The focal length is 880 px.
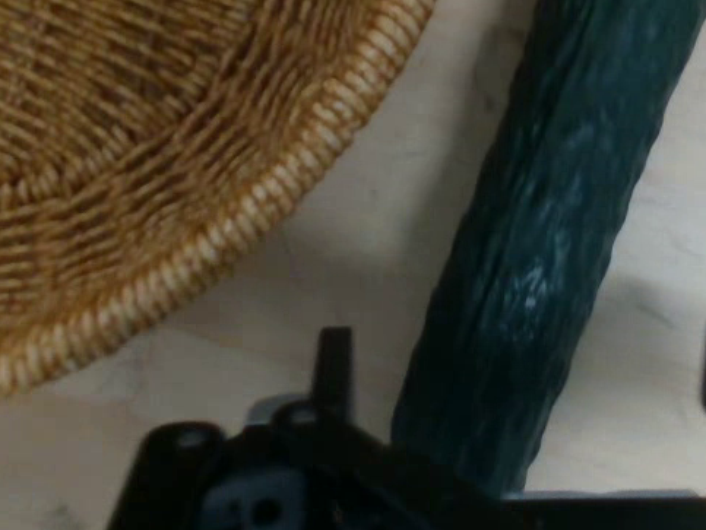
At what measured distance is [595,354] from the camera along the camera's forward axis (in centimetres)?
20.6

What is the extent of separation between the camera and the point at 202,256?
148 mm

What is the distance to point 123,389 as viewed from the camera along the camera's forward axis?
21.3cm

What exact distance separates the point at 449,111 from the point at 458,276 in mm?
44

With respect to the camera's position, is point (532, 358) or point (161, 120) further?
point (161, 120)

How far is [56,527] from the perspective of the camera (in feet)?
0.697

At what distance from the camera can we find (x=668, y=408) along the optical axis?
0.204 metres

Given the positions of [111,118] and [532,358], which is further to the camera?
[111,118]

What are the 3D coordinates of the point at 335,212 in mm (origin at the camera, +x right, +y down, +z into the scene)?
(-4, -13, 212)

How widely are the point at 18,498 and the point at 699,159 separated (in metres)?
0.179

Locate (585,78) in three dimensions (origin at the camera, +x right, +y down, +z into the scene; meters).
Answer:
(0.049, -0.040, 0.185)

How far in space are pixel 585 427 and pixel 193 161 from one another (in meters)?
0.111

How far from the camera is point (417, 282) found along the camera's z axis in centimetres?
21.0

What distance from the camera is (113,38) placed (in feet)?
0.718

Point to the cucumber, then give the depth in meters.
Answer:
(560, 210), 0.185 meters

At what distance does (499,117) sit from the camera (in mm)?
211

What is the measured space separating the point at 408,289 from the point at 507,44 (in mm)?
64
